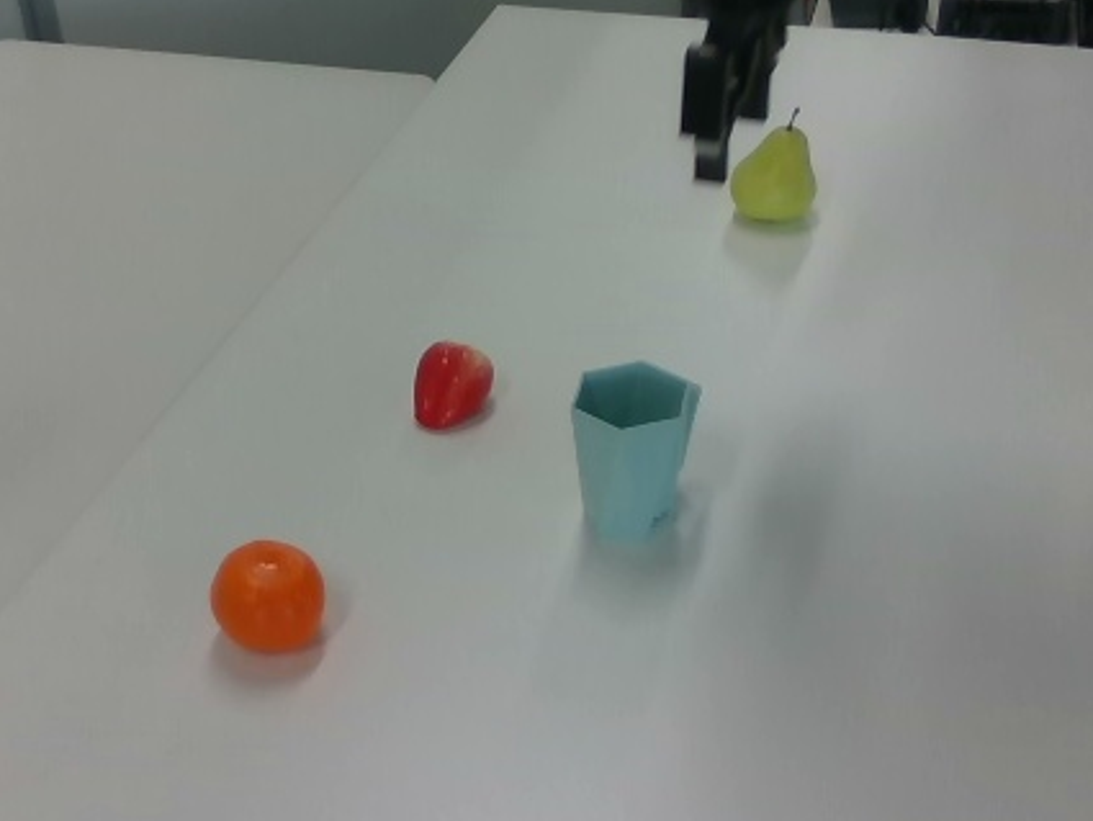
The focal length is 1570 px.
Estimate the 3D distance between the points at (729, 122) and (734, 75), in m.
0.030
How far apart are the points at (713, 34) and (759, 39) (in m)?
0.034
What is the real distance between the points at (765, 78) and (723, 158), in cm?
9.4
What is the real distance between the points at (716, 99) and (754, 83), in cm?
12.4
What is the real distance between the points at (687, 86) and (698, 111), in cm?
3.5
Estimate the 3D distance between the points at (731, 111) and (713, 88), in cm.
3.8
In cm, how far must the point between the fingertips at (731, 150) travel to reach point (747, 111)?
4.4
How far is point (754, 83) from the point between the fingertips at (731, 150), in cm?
5.2
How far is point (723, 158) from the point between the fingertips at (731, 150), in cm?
5.5
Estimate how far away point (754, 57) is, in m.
1.006
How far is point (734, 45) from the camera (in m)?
0.990
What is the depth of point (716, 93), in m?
0.980
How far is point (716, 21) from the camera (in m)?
0.987
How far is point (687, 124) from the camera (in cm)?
100.0
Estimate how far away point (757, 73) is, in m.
1.086
